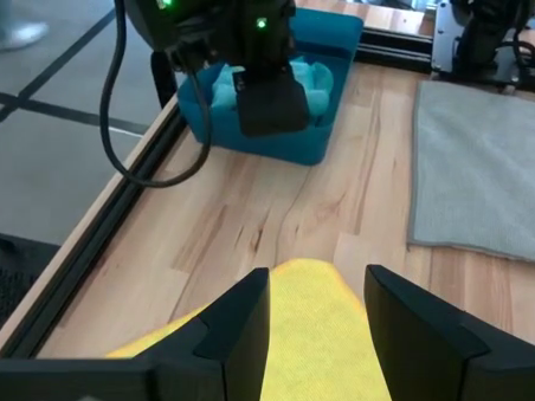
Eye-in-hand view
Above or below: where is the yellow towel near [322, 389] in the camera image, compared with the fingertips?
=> below
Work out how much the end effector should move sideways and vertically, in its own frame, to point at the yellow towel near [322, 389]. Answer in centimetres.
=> right: 2.4; down: 18.8
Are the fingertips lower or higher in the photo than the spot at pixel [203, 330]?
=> higher
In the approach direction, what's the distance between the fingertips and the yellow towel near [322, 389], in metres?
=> 0.153
